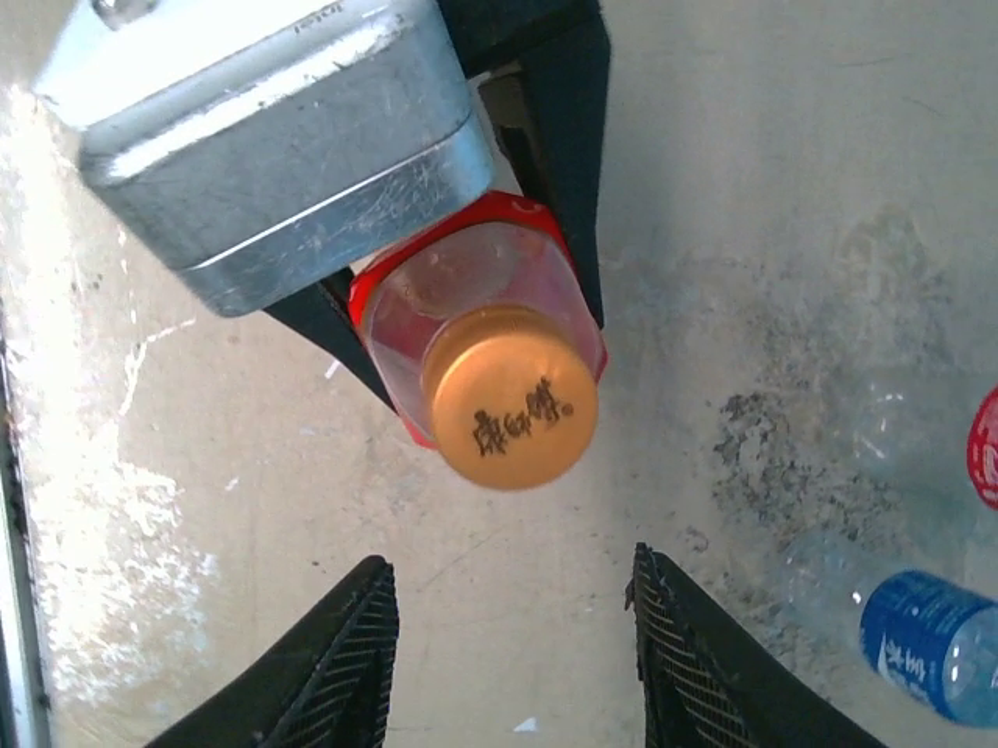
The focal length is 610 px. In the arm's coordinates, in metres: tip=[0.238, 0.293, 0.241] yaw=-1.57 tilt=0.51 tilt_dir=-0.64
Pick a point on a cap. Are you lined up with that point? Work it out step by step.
Cap: pixel (507, 382)
Where the gripper would land: (366, 400)
Offset right in the picture: about 0.001 m
Offset up in the picture: about 0.031 m
Picture right, in the arm's axes = (cos(yaw), sin(yaw)) = (cos(-1.57), sin(-1.57)) = (0.001, -1.000)
Picture up, in the arm's axes = (-sin(yaw), cos(yaw)) = (1.000, 0.001)
Move = offset right * picture right + offset up * picture up = 0.001 * (0.001, -1.000) + 0.031 * (1.000, 0.001) = (0.031, -0.001) m
Goal = tip + move = (0.238, 0.293) + (0.031, -0.001) = (0.269, 0.292) m
Length of the move = sqrt(0.031^2 + (-0.001)^2) = 0.031 m
Lined up (within 0.02 m)? 0.031 >= 0.02, so no
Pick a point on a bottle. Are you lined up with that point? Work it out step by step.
Bottle: pixel (920, 630)
Where the gripper would land: (366, 400)
Offset right in the picture: about 0.258 m
Offset up in the picture: about -0.114 m
Picture right, in the arm's axes = (cos(yaw), sin(yaw)) = (cos(-1.57), sin(-1.57)) = (0.001, -1.000)
Picture up, in the arm's axes = (-sin(yaw), cos(yaw)) = (1.000, 0.001)
Move = offset right * picture right + offset up * picture up = 0.258 * (0.001, -1.000) + (-0.114) * (1.000, 0.001) = (-0.114, -0.258) m
Goal = tip + move = (0.238, 0.293) + (-0.114, -0.258) = (0.124, 0.035) m
Length of the move = sqrt((-0.114)^2 + (-0.258)^2) = 0.282 m
Lined up (within 0.02 m)? 0.282 >= 0.02, so no
